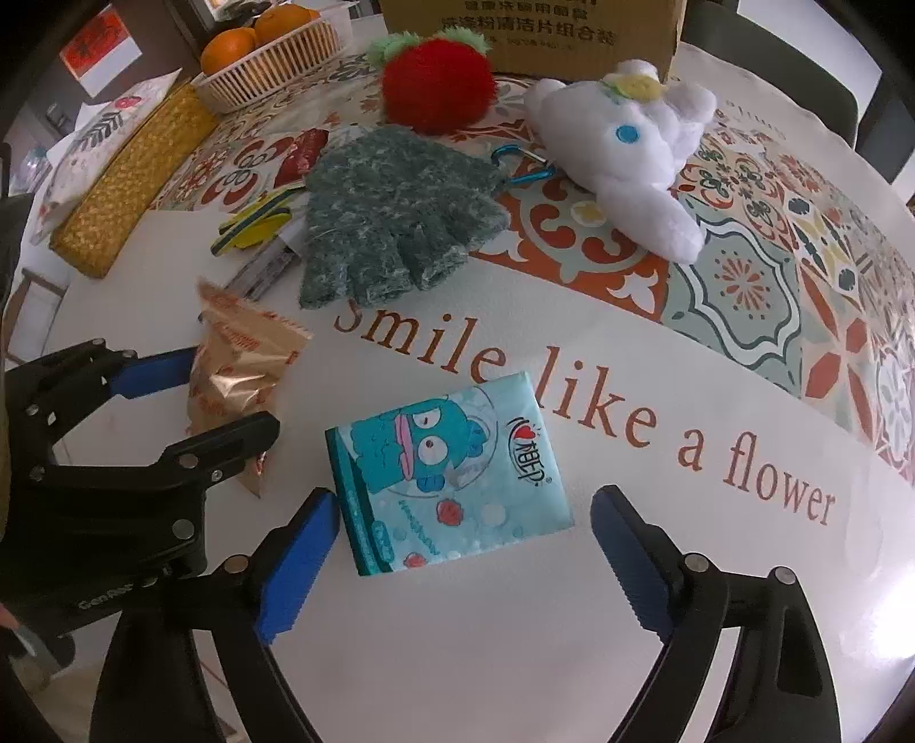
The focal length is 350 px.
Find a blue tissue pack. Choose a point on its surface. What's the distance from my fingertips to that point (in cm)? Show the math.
Where the fingertips would meet: pixel (465, 490), depth ~ 12.9 cm
Blue tissue pack: pixel (451, 475), depth ~ 10.3 cm
Ahead = object depth - fingertip depth = 10.3 - 12.9 = -2.6 cm
Right of the fingertips ~ -0.5 cm
Down from the fingertips ~ -1.2 cm
Distance = sqrt(ahead**2 + right**2 + down**2) = sqrt((-2.6)**2 + (-0.5)**2 + (-1.2)**2) = 2.9 cm
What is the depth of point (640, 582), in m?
0.071
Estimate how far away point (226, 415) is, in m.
0.120
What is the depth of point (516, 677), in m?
0.105
